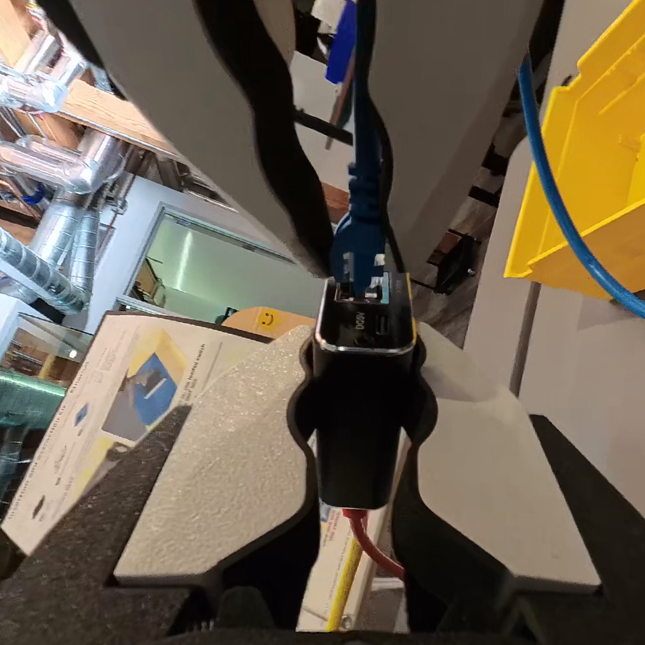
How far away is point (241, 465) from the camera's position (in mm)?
79

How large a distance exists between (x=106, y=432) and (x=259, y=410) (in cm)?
47.4

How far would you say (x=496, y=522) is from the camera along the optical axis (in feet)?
0.215

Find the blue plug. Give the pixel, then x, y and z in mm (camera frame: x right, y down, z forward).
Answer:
(358, 245), at (9, -16, 100)

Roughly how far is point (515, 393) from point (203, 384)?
0.354m

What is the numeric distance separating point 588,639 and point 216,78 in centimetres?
9.6

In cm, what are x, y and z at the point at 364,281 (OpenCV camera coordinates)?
(1.0, -0.9, 10.3)

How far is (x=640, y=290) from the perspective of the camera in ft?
1.167

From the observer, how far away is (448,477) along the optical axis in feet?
0.244

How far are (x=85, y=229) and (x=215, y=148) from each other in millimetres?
4012

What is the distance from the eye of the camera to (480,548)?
0.201 feet

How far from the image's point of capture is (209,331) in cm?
50.2

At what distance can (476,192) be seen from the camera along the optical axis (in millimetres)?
2068

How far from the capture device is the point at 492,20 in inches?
2.49

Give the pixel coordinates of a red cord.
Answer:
(379, 558)

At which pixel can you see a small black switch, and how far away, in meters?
(364, 410), 0.102 meters

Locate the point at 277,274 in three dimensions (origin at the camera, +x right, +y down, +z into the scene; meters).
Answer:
(-0.437, -0.456, 4.636)
